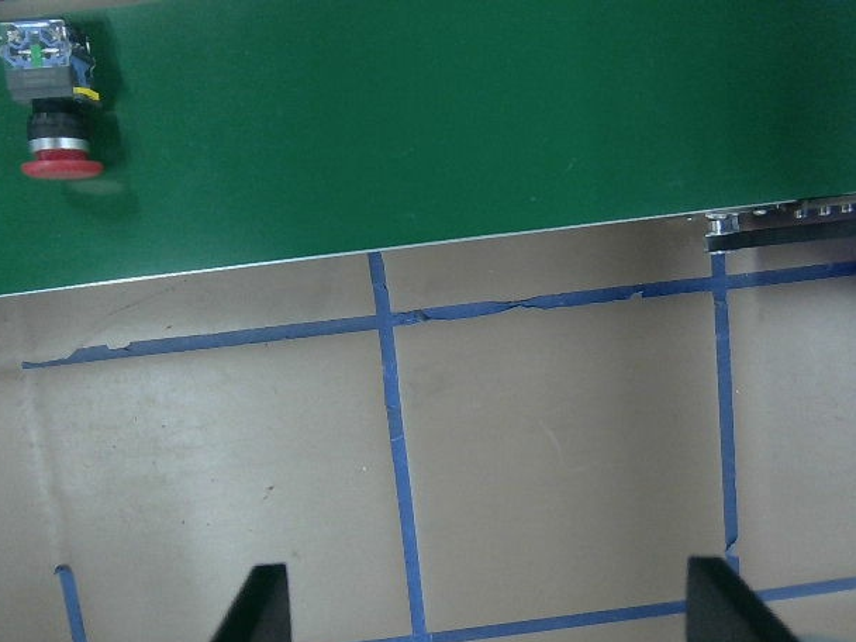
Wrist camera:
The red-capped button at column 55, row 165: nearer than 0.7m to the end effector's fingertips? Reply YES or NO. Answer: YES.
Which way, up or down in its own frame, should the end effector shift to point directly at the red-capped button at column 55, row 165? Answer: Up.
